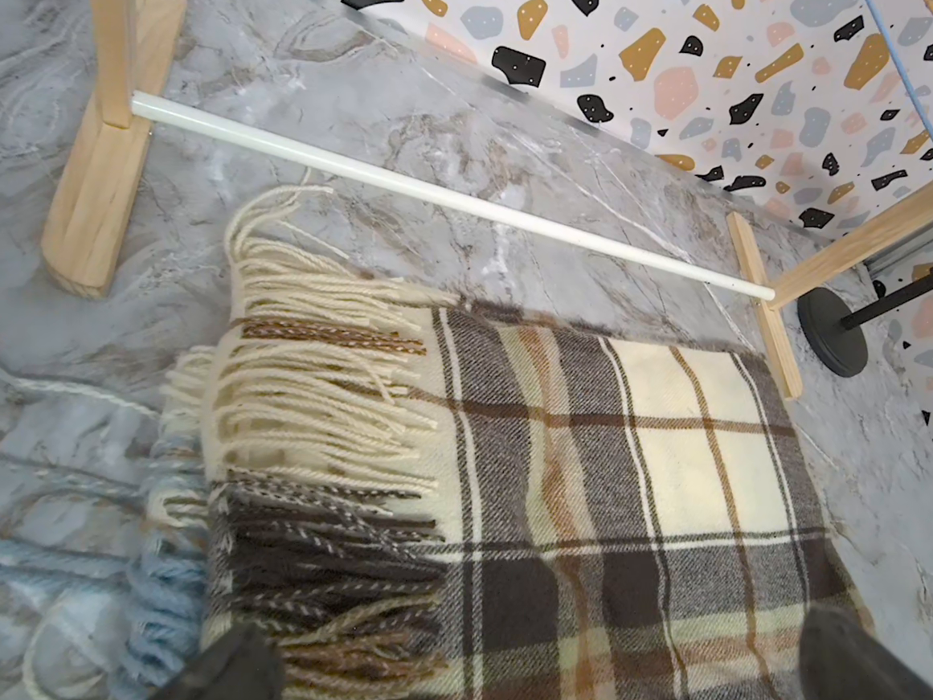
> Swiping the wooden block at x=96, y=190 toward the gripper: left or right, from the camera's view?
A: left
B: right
B: right
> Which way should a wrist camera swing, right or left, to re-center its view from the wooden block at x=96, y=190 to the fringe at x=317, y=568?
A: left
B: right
B: right
